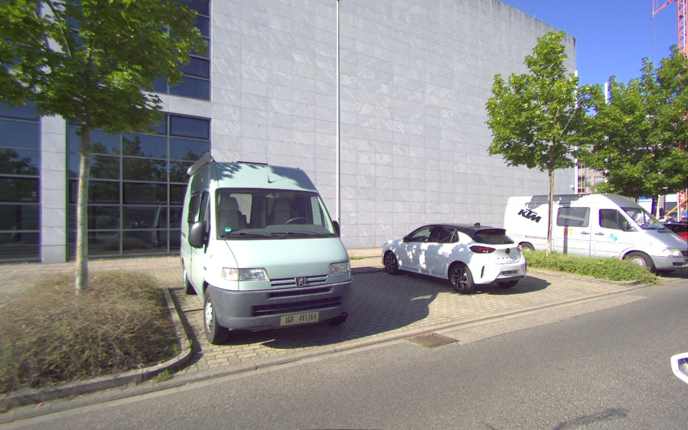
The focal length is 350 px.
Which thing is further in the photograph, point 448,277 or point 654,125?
point 654,125

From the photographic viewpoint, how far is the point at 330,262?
15.5ft

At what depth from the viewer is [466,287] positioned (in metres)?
7.68

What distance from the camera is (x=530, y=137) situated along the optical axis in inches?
425

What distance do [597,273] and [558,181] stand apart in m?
20.5

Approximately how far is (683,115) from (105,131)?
61.0 ft

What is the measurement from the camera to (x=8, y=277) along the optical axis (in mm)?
8398

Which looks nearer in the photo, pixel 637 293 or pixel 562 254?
pixel 637 293

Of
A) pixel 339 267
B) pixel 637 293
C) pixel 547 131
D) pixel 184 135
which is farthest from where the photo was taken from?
pixel 184 135

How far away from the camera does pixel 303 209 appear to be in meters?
6.32

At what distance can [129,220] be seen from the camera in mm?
12822

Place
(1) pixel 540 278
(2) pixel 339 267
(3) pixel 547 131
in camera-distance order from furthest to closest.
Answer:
(3) pixel 547 131 > (1) pixel 540 278 > (2) pixel 339 267

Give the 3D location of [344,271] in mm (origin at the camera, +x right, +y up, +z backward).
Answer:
(-27, -699, -4736)

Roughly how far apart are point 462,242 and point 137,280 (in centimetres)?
644

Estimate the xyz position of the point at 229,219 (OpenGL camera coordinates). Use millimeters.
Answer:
(-1957, -35, -5873)

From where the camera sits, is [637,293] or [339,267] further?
[637,293]

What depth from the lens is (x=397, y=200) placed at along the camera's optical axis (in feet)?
62.7

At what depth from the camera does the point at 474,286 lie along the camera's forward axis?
8.05 m

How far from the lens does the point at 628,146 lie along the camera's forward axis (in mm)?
15066

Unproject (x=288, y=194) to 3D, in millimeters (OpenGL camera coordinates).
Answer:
(-1080, 419, -6518)

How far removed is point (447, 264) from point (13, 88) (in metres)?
7.96

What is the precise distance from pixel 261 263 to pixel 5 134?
1802 cm

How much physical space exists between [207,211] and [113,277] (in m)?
2.50
